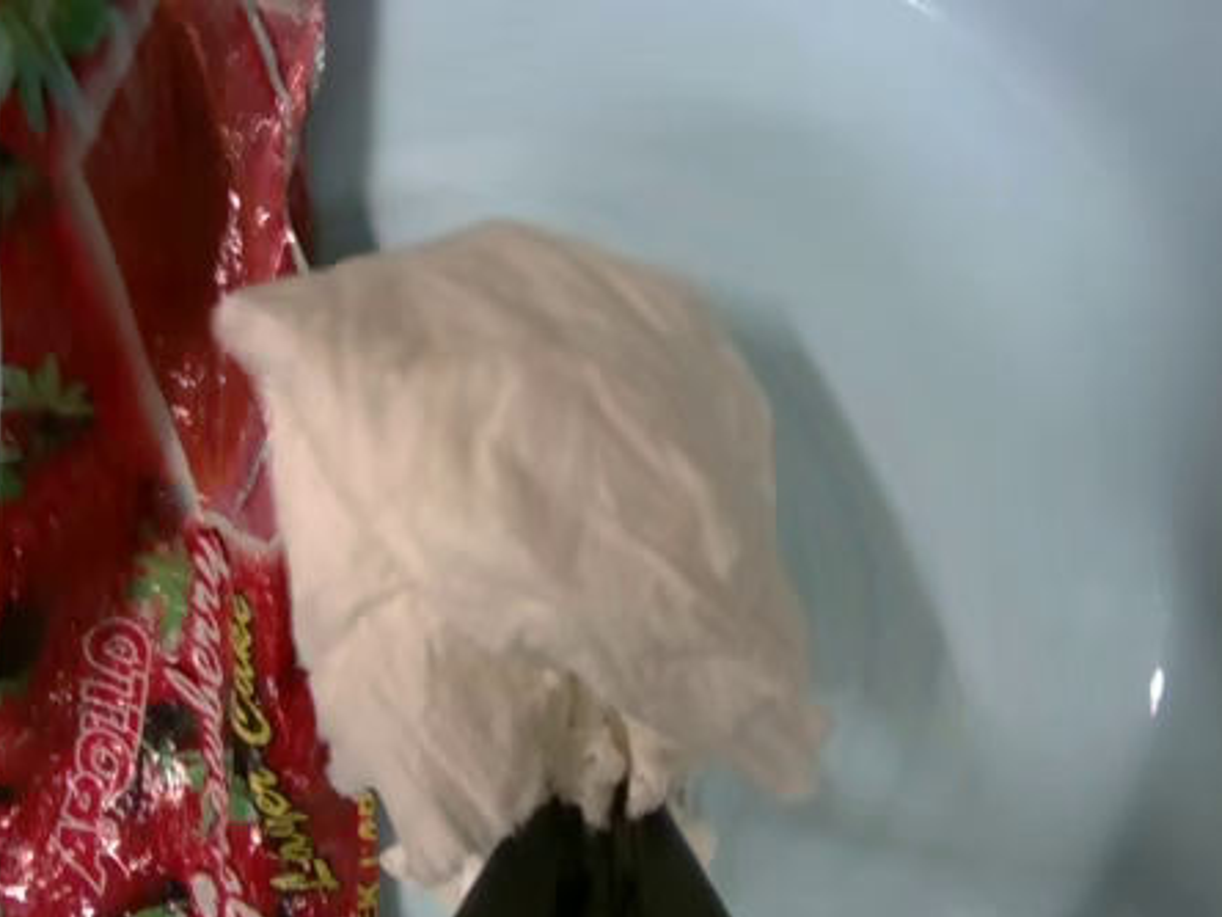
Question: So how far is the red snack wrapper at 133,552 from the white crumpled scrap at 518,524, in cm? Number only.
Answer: 5.5

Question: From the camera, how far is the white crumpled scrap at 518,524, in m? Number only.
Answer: 0.079

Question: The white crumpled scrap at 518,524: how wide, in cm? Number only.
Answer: 4.8

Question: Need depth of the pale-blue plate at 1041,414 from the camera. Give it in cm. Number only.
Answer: 9.1

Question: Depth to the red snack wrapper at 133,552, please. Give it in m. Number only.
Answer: 0.106

